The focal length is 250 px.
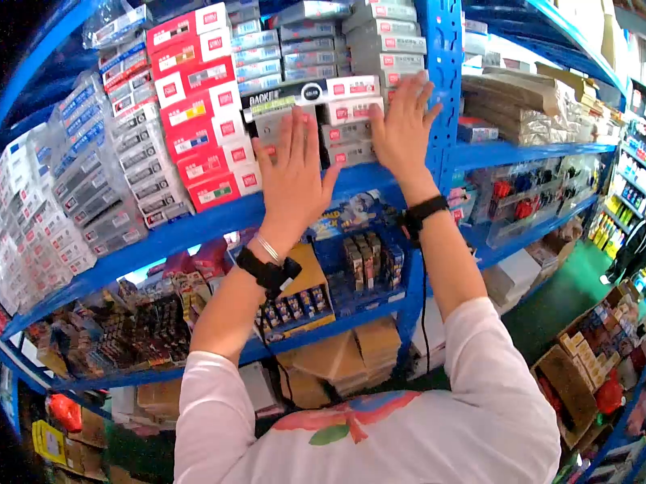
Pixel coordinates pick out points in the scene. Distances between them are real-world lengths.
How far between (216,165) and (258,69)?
230mm

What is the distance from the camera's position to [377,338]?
87.0 cm

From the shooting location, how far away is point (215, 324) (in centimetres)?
30.1

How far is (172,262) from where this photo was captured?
2.041ft

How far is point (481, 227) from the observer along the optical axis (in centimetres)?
84.4

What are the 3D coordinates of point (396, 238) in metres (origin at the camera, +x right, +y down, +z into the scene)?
(0.202, -0.010, 0.666)

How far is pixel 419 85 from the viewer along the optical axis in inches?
11.79

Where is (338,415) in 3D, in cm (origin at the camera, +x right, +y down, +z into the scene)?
(1.3, 23.5, 27.9)

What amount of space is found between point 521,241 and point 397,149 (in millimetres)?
919

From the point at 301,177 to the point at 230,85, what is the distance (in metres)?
0.17

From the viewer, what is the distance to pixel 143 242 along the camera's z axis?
344 millimetres

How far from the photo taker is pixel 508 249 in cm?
81.8

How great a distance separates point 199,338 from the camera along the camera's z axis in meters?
0.30

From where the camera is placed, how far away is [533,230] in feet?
2.76

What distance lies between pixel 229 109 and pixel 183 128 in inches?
2.71

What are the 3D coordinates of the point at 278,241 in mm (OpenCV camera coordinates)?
(-61, -1, 339)

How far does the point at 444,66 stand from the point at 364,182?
43.2cm
